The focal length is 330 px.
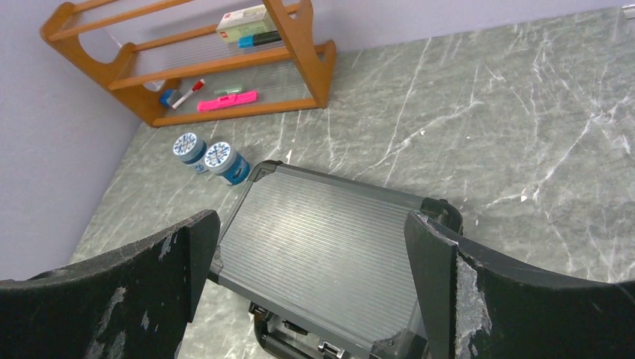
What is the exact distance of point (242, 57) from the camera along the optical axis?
0.62m

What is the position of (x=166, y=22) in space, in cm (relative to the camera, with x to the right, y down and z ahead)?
(-37.3, -37.1, 76.6)

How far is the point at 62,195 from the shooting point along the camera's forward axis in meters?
0.74

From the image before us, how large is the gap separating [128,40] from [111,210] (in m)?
0.45

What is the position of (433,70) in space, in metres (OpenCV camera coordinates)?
(0.221, -0.215, 0.648)

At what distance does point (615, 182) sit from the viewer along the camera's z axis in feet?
1.45

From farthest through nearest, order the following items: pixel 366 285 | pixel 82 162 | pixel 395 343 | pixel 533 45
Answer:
pixel 82 162 > pixel 533 45 > pixel 366 285 > pixel 395 343

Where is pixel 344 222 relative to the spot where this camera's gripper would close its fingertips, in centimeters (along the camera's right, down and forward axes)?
(3.5, 4.1, 29.0)

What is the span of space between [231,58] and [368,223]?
16.75 inches

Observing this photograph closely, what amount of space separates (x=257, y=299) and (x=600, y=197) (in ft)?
1.59

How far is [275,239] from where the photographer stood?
0.46 metres

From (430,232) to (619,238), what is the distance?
45.4 cm

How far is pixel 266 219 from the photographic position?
1.592 feet

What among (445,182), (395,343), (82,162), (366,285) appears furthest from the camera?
(82,162)

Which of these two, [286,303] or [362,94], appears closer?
[286,303]

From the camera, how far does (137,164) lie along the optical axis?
0.82 m

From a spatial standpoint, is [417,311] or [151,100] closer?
[417,311]

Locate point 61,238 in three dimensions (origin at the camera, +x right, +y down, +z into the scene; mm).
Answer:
(-600, 140, 737)

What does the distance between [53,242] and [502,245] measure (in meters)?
0.90

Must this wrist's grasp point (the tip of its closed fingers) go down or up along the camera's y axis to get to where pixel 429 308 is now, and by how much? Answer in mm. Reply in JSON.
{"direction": "down", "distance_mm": 28}

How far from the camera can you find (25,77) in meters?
0.68

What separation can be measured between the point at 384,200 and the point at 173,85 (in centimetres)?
73.9

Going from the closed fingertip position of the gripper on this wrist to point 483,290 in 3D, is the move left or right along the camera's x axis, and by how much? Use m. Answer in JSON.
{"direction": "right", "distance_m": 0.043}

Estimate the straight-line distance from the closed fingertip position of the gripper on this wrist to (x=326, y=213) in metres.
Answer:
0.31

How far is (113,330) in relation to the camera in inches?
2.99

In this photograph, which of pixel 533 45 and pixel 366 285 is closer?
pixel 366 285

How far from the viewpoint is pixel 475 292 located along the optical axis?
0.261 feet
